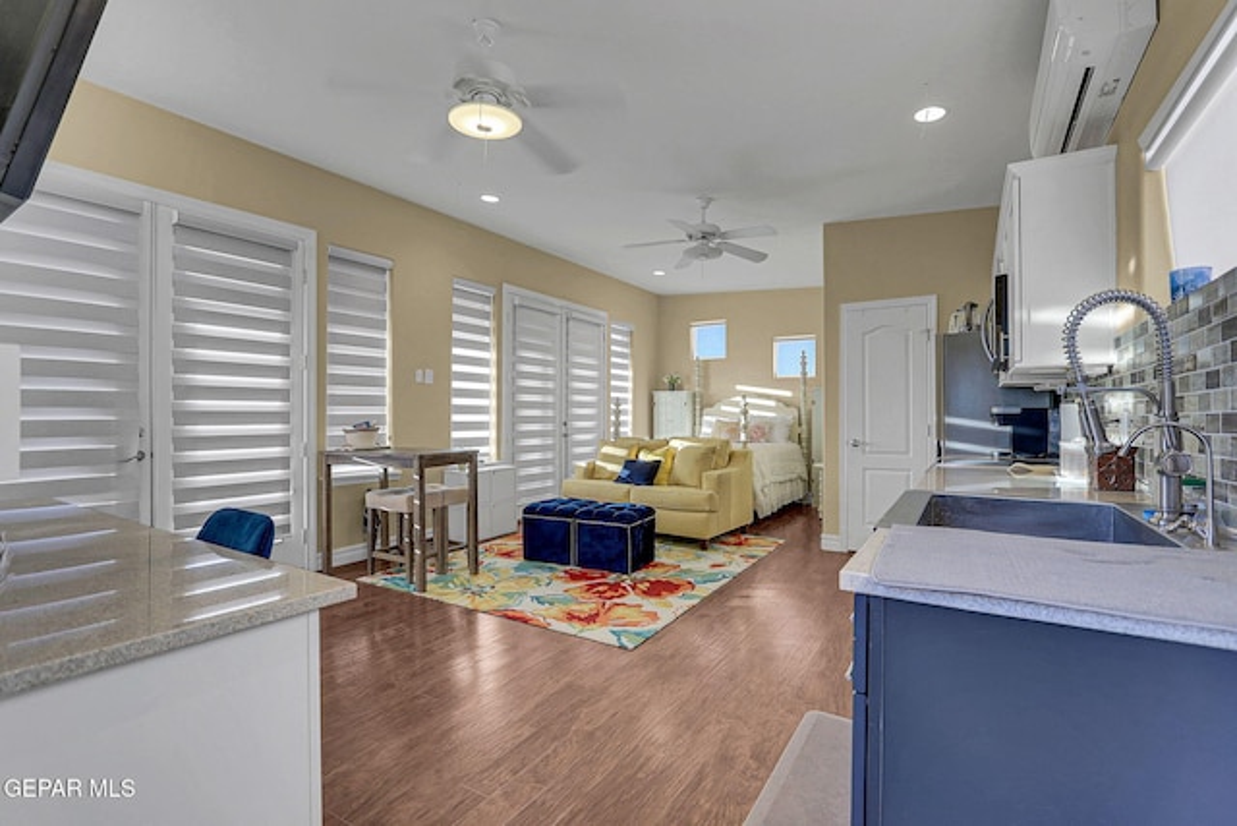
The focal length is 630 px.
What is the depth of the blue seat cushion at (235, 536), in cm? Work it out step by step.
Endpoints: (202, 524), (274, 544)
True size: about 20.7 cm
Size in the image = sqrt((274 - 202)^2 + (544 - 524)^2) = 75 px
Depth = focal length * true size / size in the image = 630 * 20.7 / 75 = 173.9 cm
